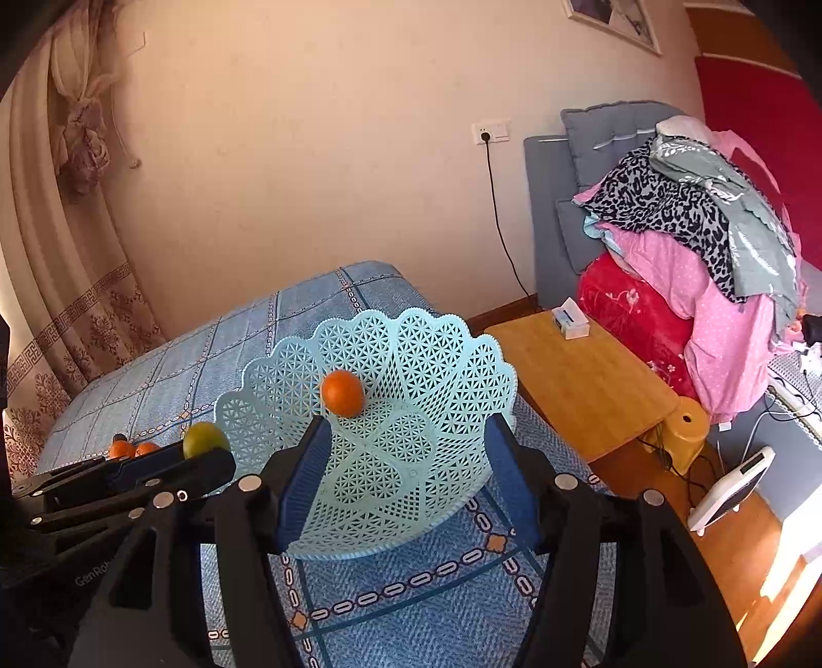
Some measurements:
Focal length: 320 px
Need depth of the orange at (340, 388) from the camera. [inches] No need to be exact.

approximately 10in

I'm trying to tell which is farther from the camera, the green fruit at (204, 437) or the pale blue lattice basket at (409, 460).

the pale blue lattice basket

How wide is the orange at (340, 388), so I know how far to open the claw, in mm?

approximately 34mm

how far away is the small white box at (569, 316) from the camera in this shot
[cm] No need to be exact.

approximately 96cm

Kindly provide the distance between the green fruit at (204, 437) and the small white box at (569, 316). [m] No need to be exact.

approximately 1.06m

